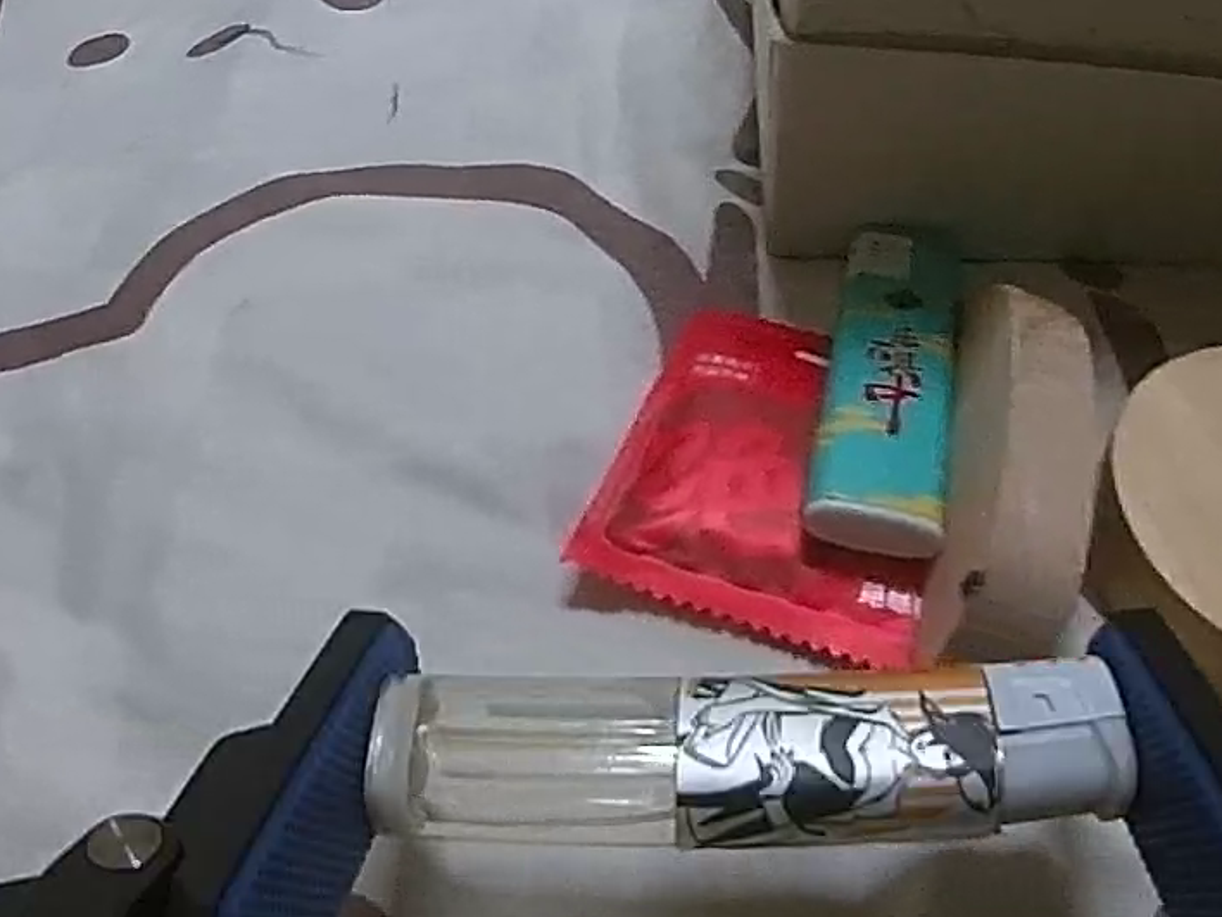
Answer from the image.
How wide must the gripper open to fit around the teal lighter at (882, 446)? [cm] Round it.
2cm.
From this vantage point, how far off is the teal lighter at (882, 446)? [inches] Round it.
6in.
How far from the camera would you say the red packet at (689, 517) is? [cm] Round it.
16cm.
